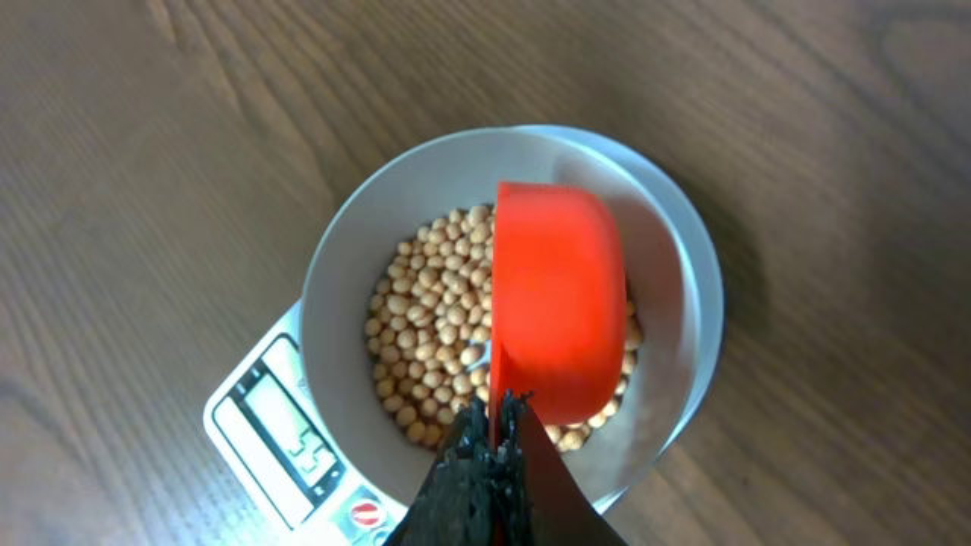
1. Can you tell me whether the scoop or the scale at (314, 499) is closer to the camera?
Looks like the scoop.
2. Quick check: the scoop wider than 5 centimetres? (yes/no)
No
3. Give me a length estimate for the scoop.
5.5 centimetres, roughly.
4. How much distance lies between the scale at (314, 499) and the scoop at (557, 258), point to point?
Somewhere around 16.7 centimetres.
